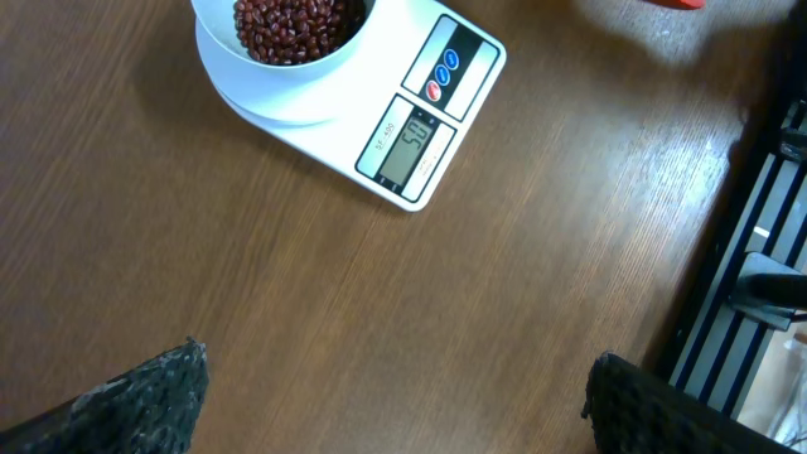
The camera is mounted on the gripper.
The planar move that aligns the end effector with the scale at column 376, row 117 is 2 cm to the left and 1 cm up.
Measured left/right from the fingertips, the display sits 1 cm to the right.
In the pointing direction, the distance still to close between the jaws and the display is 25 cm.
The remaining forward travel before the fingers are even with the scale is 25 cm.
